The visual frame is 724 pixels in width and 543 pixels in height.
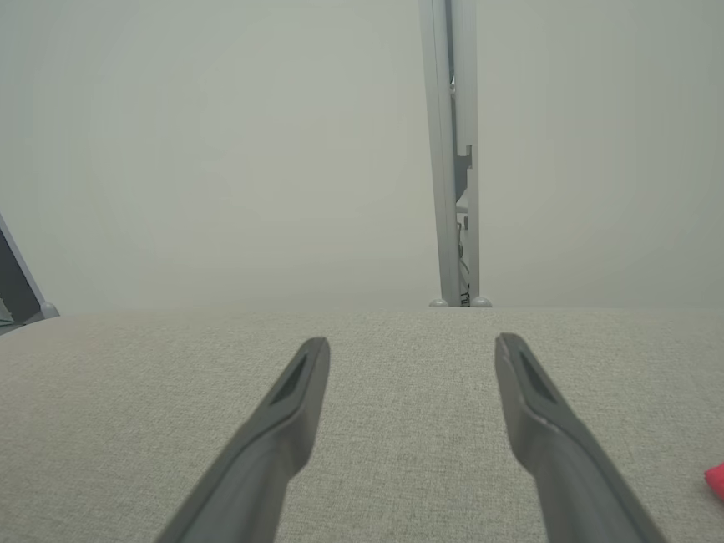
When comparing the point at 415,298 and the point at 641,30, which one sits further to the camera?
the point at 415,298

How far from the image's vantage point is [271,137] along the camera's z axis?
73.0 cm

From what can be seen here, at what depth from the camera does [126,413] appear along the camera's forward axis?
327 mm

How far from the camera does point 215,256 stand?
85.3cm

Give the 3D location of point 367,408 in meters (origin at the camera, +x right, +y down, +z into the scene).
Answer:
(0.004, 0.096, 0.282)

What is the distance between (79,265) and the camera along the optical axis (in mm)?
970

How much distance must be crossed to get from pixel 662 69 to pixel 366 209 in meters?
0.469

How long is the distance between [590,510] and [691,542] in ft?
0.580

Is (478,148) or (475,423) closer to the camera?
(475,423)

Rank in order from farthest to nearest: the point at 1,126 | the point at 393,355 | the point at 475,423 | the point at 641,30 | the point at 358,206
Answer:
the point at 1,126 → the point at 358,206 → the point at 641,30 → the point at 393,355 → the point at 475,423

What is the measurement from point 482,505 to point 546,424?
15.5 centimetres

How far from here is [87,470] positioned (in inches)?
10.79

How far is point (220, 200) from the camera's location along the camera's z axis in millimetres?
805

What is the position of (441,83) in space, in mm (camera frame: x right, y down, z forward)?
(118, -276, 625)

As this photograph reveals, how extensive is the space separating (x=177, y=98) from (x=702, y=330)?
0.818 metres

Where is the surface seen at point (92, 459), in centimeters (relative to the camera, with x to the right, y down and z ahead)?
(-18.3, 12.7, 28.4)

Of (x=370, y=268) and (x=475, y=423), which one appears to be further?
(x=370, y=268)

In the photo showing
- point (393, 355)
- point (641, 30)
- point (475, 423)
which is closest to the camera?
point (475, 423)

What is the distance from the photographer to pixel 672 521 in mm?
169

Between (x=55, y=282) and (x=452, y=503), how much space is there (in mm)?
1111

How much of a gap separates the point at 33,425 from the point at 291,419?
14.44 inches

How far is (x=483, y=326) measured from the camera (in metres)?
0.383

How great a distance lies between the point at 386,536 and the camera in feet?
0.627
